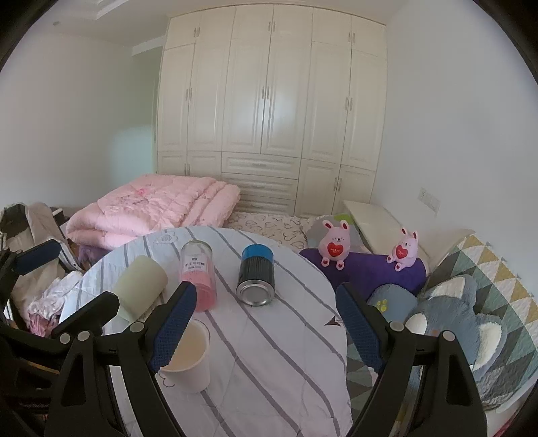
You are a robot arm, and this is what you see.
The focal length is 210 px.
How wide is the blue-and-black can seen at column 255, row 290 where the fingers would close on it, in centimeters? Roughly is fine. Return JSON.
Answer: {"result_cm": 6}
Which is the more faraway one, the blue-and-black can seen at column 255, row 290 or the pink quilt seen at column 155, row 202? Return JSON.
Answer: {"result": "pink quilt"}
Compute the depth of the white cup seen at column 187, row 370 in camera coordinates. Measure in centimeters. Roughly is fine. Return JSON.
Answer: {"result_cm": 15}
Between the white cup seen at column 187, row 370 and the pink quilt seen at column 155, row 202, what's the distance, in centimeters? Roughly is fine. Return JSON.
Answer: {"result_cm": 117}
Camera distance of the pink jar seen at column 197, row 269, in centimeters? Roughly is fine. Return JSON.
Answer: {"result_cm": 33}
